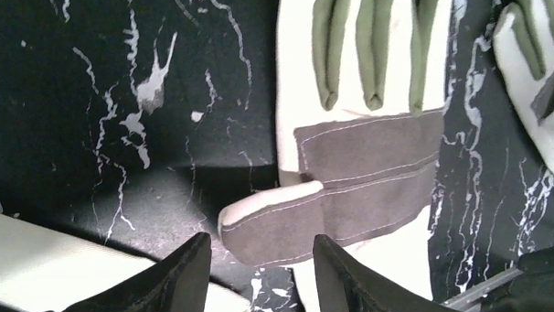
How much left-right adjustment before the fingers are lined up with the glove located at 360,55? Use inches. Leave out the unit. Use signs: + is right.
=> +2
